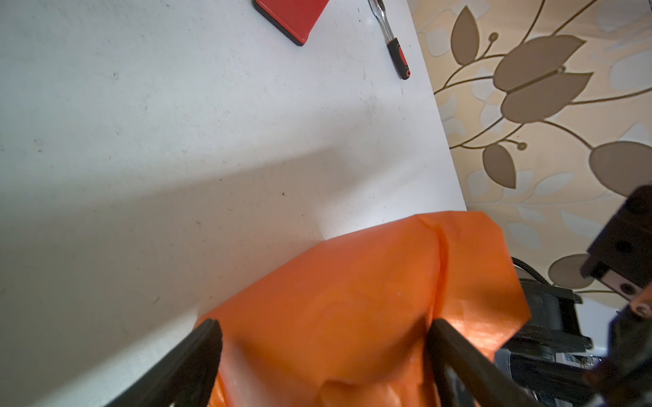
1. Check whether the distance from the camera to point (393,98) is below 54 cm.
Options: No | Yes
Yes
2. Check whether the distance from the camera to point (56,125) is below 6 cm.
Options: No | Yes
No
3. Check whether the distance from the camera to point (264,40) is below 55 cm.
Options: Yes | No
Yes
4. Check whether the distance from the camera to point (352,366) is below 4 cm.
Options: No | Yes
No
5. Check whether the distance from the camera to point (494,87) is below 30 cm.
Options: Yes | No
No
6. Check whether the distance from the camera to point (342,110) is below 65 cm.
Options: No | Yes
Yes
